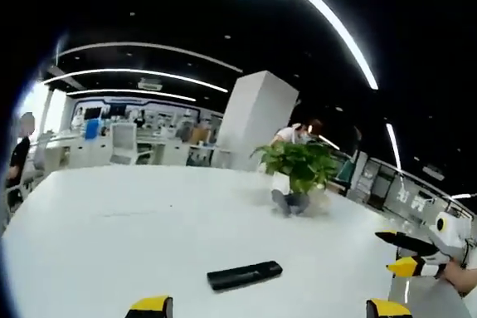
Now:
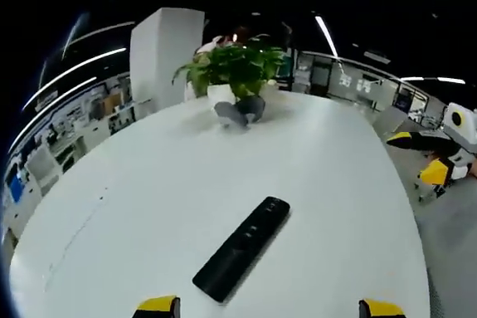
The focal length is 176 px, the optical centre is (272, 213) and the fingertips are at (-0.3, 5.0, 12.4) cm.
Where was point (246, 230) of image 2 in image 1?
[250, 269]
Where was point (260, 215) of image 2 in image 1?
[263, 267]
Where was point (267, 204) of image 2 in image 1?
[271, 265]
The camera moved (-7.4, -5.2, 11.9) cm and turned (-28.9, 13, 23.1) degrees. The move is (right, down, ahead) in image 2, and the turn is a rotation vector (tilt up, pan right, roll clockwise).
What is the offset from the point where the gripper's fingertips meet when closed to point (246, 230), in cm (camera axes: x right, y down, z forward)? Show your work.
In image 1: (250, 269)
Lens distortion: too large to triangulate
Depth by eye ≈ 20.2 cm
Right of the camera = (x − centre x) × depth / focal length = (246 − 272) × 20.2 / 176 = -3.0 cm
Down from the camera = (y − centre y) × depth / focal length = (230 − 213) × 20.2 / 176 = 2.0 cm
Offset = (right, down, depth) − fingertips = (-3.0, 2.0, 20.2) − (-0.3, 5.0, 12.4) = (-2.7, -3.0, 7.8) cm
Between the fingers? no
